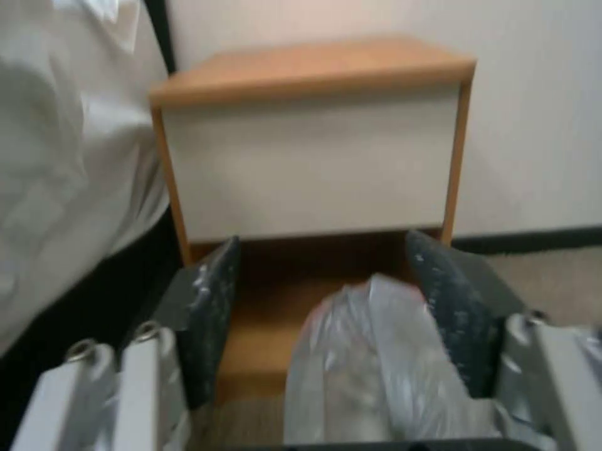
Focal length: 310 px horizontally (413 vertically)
Is the spot at pixel (91, 116) out past 70 cm from the camera? Yes or no?
No
Under 20 cm from the camera, the spot at pixel (431, 163)? Yes or no?
No
i need the depth for the spot at pixel (515, 267)
79.2 cm
Estimate how far from the lens the spot at pixel (437, 59) is.
35.7 cm
What's the camera depth reading for the spot at pixel (338, 131)?
38.5 cm
